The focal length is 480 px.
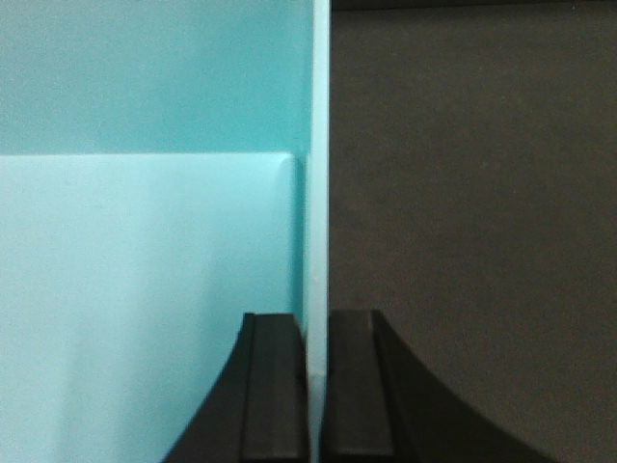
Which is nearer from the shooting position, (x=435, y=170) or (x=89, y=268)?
(x=89, y=268)

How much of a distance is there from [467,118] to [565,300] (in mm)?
266

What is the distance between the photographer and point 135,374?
0.21 metres

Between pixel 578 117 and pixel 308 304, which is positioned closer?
pixel 308 304

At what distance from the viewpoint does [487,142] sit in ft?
1.98

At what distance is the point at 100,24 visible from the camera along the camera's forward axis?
0.657 ft

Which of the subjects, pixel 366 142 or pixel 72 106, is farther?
pixel 366 142

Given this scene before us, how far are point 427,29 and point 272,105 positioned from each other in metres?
0.58

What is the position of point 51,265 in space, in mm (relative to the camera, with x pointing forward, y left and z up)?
(214, 114, -22)

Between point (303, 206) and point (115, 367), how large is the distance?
110mm

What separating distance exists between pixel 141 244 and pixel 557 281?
42.5 centimetres

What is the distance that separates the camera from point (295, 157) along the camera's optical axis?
247 millimetres

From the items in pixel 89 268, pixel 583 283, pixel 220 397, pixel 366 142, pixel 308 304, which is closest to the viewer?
pixel 220 397

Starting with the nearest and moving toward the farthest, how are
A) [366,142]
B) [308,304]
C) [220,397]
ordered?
[220,397]
[308,304]
[366,142]

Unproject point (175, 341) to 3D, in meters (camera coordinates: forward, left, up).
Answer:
(0.215, 0.059, -0.057)

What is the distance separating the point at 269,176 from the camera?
241 millimetres

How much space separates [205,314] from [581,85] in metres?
0.65

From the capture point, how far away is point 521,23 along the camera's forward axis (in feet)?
2.40

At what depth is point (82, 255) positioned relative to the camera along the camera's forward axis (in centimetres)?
21.7

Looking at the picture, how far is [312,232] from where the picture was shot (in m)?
0.12

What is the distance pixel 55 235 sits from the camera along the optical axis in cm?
22.0

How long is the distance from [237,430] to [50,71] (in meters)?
0.21

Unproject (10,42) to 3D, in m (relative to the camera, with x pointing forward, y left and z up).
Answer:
(0.204, 0.127, 0.074)
